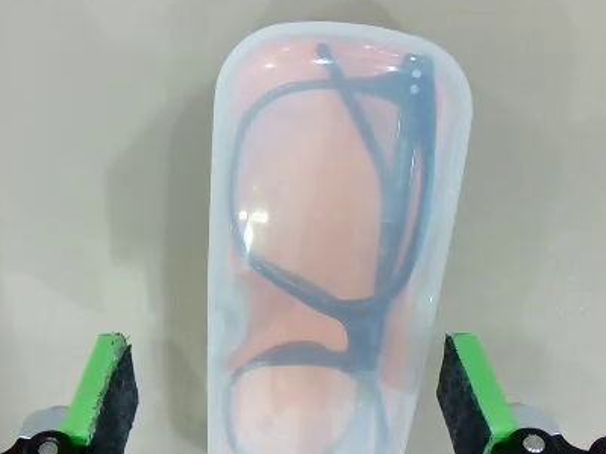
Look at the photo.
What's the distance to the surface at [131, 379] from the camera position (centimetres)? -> 13.2 centimetres
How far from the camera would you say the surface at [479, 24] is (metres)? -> 0.139 metres
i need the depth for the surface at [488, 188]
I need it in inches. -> 6.1 inches
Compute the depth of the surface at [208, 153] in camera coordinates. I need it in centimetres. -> 15.0 centimetres
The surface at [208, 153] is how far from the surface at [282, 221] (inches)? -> 1.1 inches
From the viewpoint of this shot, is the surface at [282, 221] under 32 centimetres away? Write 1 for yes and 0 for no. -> 1
